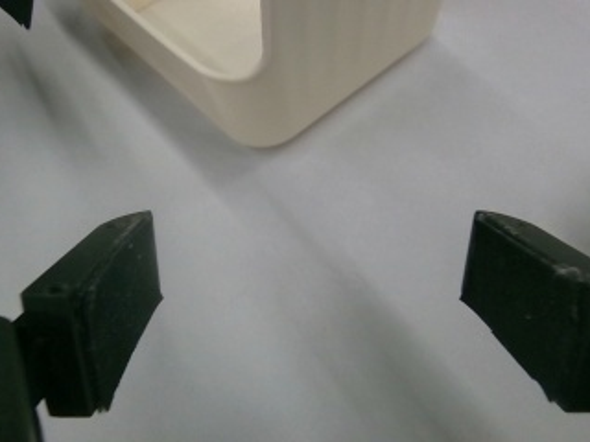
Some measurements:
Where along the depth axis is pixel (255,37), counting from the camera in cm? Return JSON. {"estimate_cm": 23.7}
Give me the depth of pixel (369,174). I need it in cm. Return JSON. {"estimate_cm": 17.6}
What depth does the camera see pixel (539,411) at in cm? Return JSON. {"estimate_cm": 12.1}
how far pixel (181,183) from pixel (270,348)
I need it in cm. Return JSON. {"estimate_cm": 8.9}
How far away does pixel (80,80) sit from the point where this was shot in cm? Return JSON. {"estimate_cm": 23.8}
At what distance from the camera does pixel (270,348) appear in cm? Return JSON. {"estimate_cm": 14.1}
